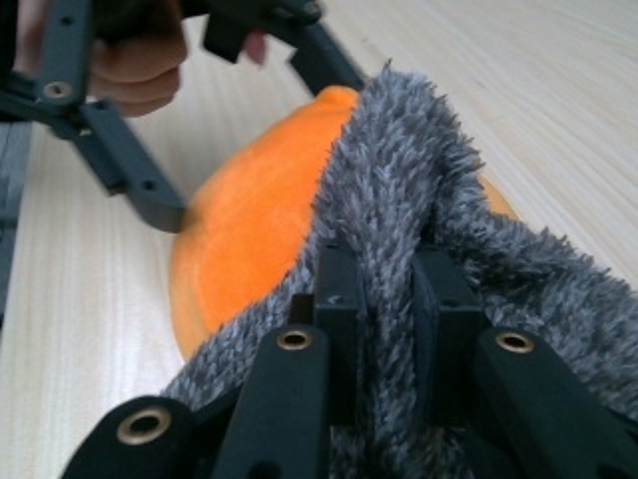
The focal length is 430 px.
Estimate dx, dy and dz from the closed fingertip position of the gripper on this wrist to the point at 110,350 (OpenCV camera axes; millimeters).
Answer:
(-114, 45, 101)

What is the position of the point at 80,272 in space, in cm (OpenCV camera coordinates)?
(-13.3, 1.8, 24.5)

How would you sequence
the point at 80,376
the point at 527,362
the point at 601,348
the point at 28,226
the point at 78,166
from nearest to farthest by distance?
the point at 527,362 < the point at 601,348 < the point at 80,376 < the point at 28,226 < the point at 78,166

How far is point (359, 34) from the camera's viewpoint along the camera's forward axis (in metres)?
0.408

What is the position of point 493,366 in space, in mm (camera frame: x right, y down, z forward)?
(25, 18, 61)

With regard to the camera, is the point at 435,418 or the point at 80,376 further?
the point at 80,376

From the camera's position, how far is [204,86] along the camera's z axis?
1.190 feet

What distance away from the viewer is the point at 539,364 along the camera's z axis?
0.201 ft

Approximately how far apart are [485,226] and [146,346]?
18.1 cm

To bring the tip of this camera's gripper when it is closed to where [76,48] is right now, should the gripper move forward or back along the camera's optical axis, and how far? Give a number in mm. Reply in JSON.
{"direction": "forward", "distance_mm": 24}

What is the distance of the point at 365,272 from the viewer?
85mm

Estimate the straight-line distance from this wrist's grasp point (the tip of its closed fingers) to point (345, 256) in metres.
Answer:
0.025

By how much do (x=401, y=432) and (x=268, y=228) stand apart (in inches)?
2.46

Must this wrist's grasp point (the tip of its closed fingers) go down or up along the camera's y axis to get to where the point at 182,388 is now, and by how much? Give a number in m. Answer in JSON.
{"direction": "down", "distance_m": 0.024}

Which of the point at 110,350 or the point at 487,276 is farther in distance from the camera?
the point at 110,350

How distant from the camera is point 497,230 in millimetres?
90

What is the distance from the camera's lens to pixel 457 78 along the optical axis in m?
0.352

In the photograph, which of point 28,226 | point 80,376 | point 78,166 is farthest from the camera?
point 78,166

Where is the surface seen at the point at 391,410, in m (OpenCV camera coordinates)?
(0.013, 0.030, 0.077)

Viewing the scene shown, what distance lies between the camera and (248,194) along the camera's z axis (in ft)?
0.418

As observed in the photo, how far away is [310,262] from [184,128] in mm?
267

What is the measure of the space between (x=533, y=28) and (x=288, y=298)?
43.1 centimetres

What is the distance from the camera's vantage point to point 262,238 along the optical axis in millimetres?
117

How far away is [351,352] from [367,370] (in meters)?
0.011

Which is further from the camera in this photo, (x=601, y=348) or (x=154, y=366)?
(x=154, y=366)

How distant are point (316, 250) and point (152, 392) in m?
0.145

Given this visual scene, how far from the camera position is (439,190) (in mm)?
88
